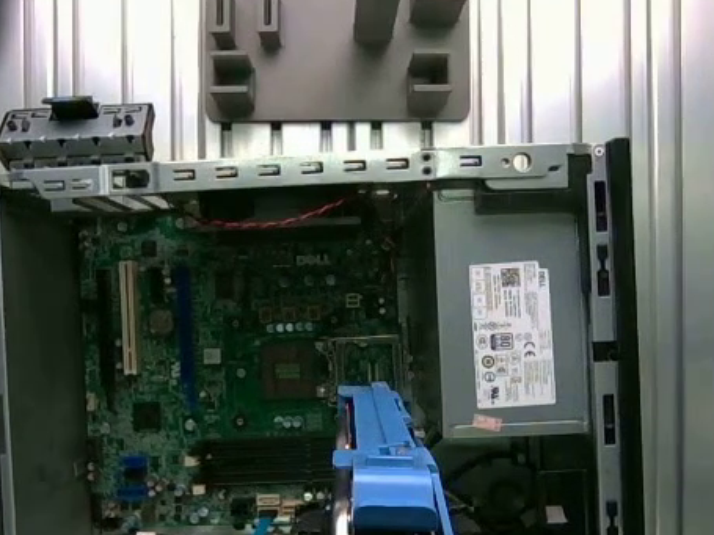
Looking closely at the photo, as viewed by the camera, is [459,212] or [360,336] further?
[360,336]

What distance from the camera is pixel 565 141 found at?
1.642 ft

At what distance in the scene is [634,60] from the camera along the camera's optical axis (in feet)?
1.66

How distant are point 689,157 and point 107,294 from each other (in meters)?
0.47

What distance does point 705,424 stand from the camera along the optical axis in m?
0.49

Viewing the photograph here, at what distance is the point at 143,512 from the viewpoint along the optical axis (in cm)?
46.0

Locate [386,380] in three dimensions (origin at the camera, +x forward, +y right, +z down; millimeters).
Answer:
(466, 22, 85)

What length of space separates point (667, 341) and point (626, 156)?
0.23 m

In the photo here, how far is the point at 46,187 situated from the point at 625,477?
1.104ft

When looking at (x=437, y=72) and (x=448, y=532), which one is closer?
(x=448, y=532)

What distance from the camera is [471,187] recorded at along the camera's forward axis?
1.100 feet

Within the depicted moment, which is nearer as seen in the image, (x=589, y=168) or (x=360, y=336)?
(x=589, y=168)

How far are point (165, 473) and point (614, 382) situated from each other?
0.33 metres

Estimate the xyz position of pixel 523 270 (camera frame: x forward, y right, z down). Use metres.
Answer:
(0.336, 0.089, 0.002)

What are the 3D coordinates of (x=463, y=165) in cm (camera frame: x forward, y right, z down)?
(32.4, 5.5, -5.2)

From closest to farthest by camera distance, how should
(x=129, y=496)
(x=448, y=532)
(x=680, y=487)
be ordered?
1. (x=448, y=532)
2. (x=129, y=496)
3. (x=680, y=487)

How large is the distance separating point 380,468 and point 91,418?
39.0 cm

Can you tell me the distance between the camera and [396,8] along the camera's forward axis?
44.0 centimetres

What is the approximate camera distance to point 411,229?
0.42m

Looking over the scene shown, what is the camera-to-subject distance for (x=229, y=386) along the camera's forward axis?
46.6cm

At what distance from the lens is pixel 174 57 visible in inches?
19.53

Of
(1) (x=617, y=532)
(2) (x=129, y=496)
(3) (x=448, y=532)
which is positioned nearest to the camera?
(3) (x=448, y=532)

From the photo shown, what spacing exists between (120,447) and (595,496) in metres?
0.34
